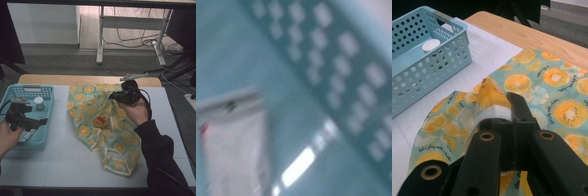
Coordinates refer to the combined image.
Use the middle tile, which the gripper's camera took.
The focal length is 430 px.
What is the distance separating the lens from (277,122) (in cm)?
20.9

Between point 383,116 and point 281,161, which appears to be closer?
point 383,116

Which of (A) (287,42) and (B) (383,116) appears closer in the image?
(B) (383,116)

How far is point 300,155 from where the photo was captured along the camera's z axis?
20.2 cm

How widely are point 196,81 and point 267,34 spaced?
41 millimetres

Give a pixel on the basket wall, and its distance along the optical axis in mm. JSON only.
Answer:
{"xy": [363, 81], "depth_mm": 155}

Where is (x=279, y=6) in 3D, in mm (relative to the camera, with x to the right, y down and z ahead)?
(-6, -40, 186)

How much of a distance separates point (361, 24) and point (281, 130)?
0.280 feet

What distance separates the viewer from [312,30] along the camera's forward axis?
170 millimetres

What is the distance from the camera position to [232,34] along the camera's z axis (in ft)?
0.752

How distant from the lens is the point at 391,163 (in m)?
0.172

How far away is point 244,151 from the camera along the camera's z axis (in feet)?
0.623

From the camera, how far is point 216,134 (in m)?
0.199

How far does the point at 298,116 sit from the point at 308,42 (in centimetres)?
4.5

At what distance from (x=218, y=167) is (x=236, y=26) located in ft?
0.257

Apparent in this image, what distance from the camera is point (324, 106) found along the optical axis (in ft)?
0.673

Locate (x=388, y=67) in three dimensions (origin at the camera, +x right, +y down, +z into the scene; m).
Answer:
(0.031, -0.010, 0.134)
